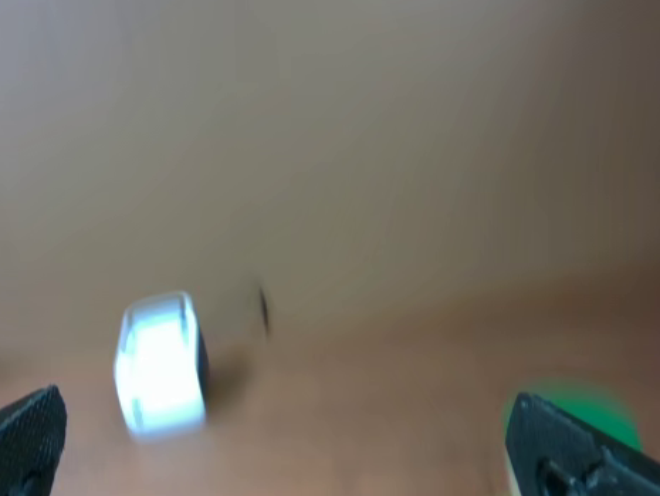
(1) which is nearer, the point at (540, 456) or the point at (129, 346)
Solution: the point at (540, 456)
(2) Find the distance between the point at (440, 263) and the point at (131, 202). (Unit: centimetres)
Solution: Somewhere around 42.8 cm.
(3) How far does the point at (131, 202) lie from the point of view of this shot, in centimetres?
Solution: 60.6 cm.
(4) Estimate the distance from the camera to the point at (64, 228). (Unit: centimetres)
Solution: Looks like 61.6 cm.
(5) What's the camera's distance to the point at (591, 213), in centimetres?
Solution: Maybe 61.8 cm.
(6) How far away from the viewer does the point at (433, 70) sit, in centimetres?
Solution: 56.0 cm or so.
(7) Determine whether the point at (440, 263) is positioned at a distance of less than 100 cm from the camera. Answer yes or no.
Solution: Yes.
